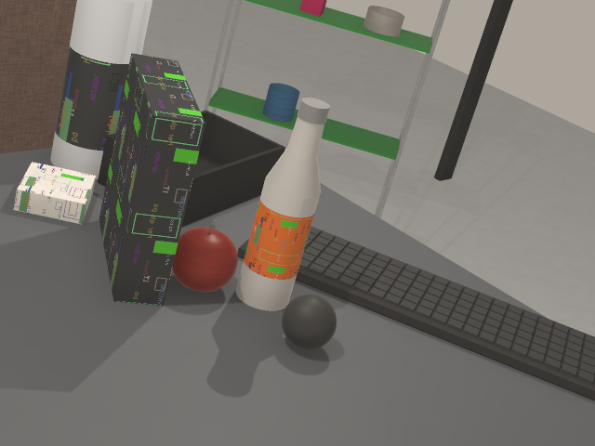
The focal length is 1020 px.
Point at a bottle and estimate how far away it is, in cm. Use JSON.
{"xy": [284, 215], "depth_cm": 105.6}
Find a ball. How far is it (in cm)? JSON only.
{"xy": [309, 321], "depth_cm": 101.9}
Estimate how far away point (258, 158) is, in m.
1.331
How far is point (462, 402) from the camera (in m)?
1.037
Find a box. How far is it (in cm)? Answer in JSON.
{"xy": [149, 178], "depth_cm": 98.7}
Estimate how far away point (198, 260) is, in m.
1.064
